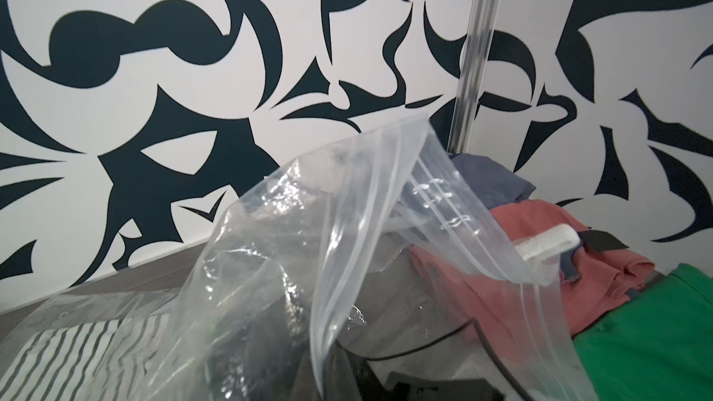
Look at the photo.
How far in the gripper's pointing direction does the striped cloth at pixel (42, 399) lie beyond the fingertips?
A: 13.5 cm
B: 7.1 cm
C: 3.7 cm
A: 13.5 cm
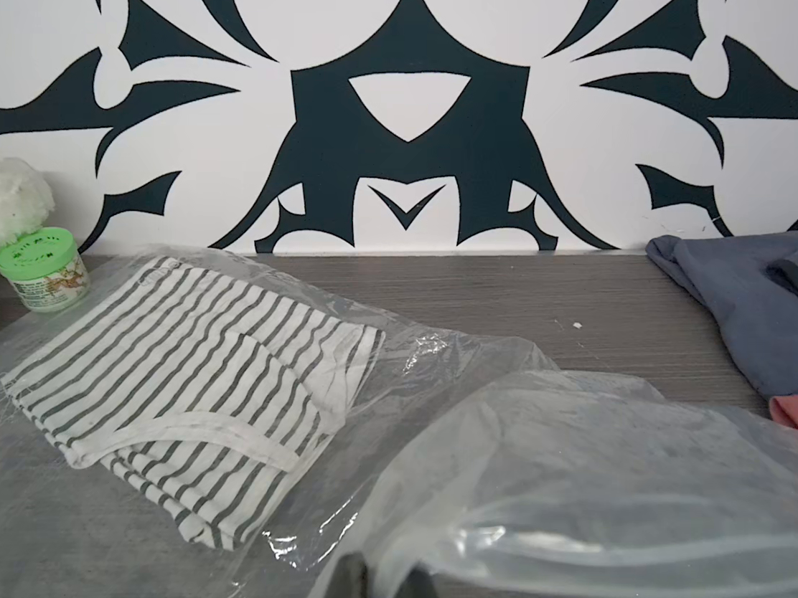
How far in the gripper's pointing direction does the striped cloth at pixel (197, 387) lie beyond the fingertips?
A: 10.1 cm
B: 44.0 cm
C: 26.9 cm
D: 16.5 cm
C: 26.9 cm
